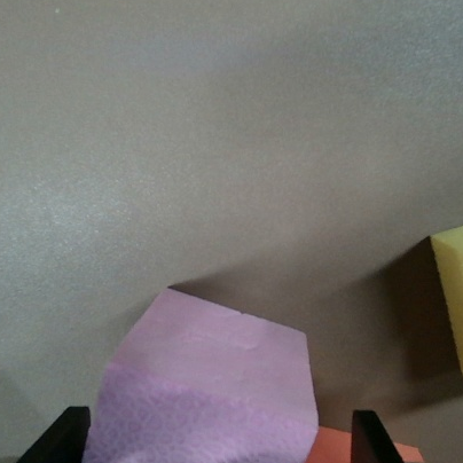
Is the fingertip distance to the pale purple block located at (x=204, y=431) shorter than 12 centimetres?
Options: No | Yes
Answer:
Yes
